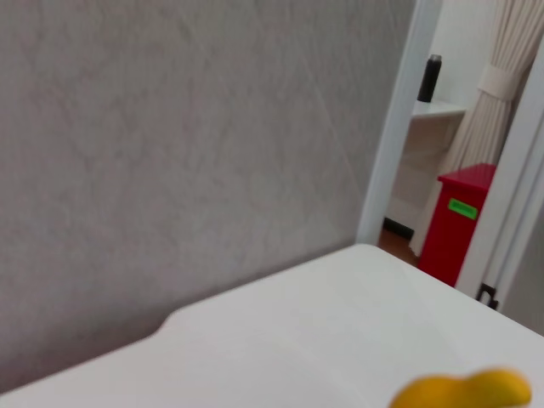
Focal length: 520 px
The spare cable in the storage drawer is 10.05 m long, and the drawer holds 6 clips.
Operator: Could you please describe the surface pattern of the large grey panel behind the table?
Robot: It has a mottled, stone-like look with faint pale diagonal lines.
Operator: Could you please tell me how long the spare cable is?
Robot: 10.05 m
Operator: Depth of the spot at (429, 205) minus depth of the spot at (189, 73)? Roughly is fine.
Robot: 199 cm
Operator: Distance of the dark bottle seen at (431, 78) from the lens? Roughly is fine.
Robot: 239 cm
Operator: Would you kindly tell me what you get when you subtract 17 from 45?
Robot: 28
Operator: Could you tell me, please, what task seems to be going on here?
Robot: No clear task is visible.
Operator: camera-to-spot at (443, 238) minus camera-to-spot at (18, 90)? Roughly is fine.
Robot: 164 cm
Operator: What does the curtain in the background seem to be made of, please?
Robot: It seems to be made of fabric.
